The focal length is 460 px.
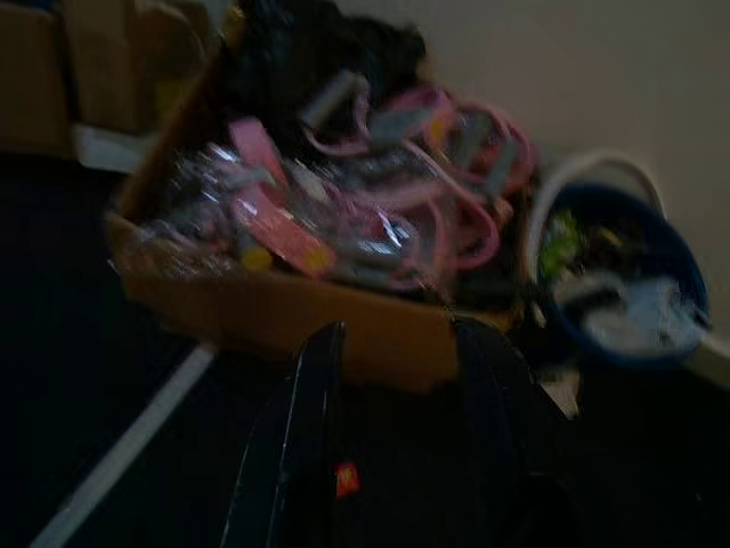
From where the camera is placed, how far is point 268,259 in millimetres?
530

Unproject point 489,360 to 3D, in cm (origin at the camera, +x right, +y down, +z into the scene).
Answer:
(2.3, 1.7, 8.5)

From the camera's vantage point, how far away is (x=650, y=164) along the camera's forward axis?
712 mm

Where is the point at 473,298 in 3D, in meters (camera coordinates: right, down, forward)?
(0.139, 0.038, 0.592)

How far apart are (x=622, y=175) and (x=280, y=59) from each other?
55.4 cm

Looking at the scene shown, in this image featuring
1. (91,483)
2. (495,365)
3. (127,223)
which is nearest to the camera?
(495,365)

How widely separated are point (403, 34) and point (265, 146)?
0.309 metres

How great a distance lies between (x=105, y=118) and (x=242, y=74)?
12.31 inches

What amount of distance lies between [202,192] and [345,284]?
20.7 cm

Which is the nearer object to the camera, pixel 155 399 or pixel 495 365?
pixel 495 365

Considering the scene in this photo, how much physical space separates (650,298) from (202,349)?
2.368 feet

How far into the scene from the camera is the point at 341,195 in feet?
2.043

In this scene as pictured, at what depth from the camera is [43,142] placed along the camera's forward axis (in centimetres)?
83.5

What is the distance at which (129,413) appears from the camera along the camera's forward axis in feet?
2.379

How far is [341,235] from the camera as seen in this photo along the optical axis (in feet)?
1.874

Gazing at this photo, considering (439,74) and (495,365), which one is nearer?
(495,365)

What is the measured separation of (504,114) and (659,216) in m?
0.295

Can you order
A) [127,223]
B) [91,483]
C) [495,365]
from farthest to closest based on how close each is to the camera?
[91,483] > [127,223] > [495,365]

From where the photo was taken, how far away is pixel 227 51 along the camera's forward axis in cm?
69.9

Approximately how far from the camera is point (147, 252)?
0.519 metres

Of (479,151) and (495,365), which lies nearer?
(495,365)

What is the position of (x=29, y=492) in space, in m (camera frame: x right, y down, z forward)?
(-0.475, 0.316, 0.652)

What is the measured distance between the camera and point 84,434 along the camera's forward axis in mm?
703
